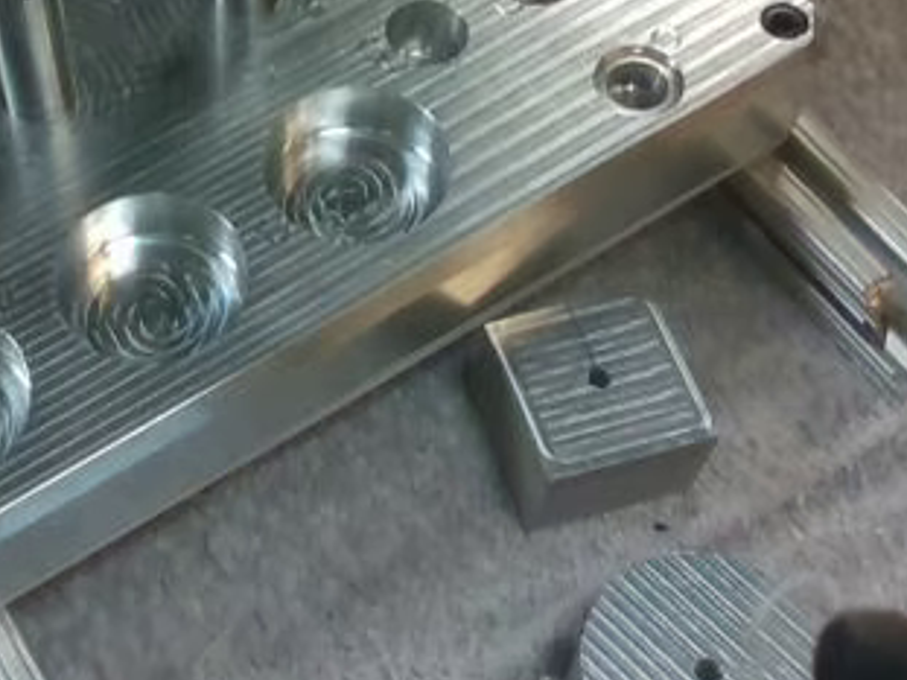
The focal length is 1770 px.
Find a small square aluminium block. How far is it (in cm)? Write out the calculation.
Pixel: (584, 392)
Endpoints: (565, 308), (619, 505)
Size in the image = √((619 - 565)² + (505 - 308)²) = 204 px
True size ≈ 4.5 cm
Distance = focal length × true size / size in the image = 1770 × 4.5 / 204 = 39.0 cm
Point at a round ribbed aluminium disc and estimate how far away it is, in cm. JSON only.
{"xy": [689, 675], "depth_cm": 35.2}
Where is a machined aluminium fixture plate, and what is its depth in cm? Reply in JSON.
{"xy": [261, 24], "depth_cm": 40.6}
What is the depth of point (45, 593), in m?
0.394
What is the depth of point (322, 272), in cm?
37.1
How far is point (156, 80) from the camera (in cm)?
39.8
